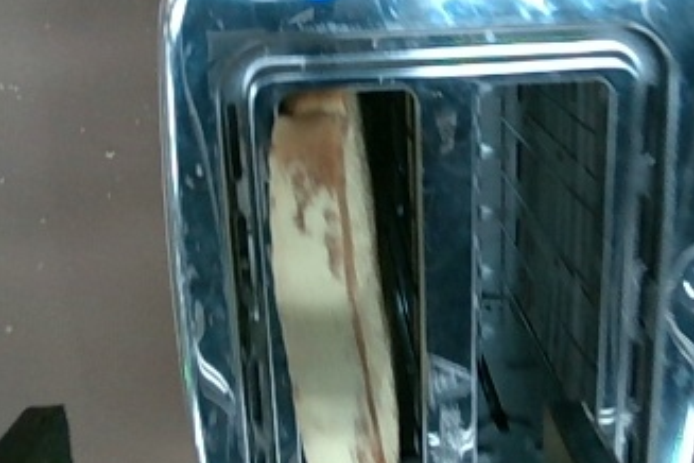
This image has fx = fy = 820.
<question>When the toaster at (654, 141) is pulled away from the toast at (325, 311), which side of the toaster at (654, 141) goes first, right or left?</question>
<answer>right</answer>
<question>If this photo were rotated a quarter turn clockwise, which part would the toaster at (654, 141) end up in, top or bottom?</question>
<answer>bottom</answer>
